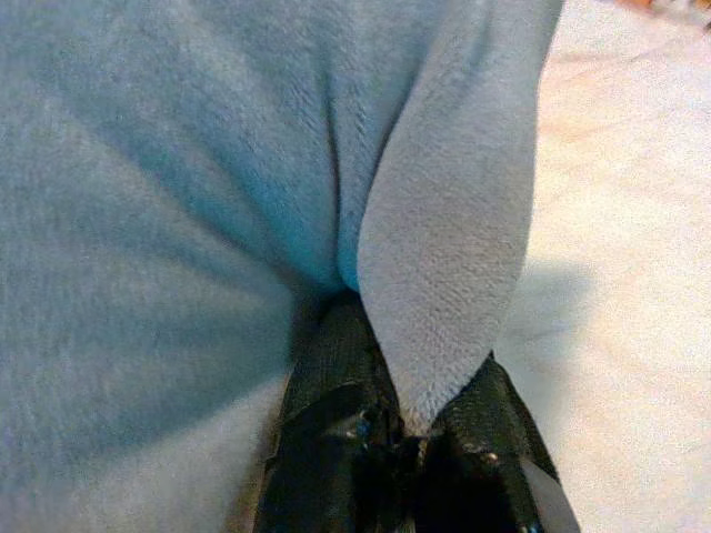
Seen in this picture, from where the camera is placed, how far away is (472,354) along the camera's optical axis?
6.4cm

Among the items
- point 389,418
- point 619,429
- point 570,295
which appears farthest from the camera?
point 570,295

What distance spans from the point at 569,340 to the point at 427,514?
269 millimetres

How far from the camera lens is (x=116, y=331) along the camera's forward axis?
6.2 centimetres

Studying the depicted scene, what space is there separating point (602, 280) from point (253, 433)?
31.7 centimetres

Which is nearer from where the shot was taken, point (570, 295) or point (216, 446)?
point (216, 446)

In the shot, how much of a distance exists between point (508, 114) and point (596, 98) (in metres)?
0.540

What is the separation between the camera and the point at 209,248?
0.071 metres

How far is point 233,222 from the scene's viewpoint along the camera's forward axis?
7.2 centimetres

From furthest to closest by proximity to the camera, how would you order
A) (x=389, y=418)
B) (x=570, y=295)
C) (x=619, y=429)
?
(x=570, y=295) → (x=619, y=429) → (x=389, y=418)

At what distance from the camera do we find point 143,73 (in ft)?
0.207

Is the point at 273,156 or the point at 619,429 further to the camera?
the point at 619,429

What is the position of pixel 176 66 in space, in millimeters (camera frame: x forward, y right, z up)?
(63, -25, 28)

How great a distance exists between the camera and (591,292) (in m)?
0.318

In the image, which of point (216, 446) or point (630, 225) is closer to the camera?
point (216, 446)

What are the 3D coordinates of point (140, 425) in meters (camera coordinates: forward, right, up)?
(0.064, -0.031, -0.023)

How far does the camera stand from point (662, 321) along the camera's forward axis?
0.285 meters

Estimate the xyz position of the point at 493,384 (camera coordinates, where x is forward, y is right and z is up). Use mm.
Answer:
(63, 20, -17)

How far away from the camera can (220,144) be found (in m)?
0.067

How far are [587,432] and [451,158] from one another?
244 millimetres

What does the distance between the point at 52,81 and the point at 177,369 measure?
0.044 meters

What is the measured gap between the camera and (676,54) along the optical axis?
0.532 metres
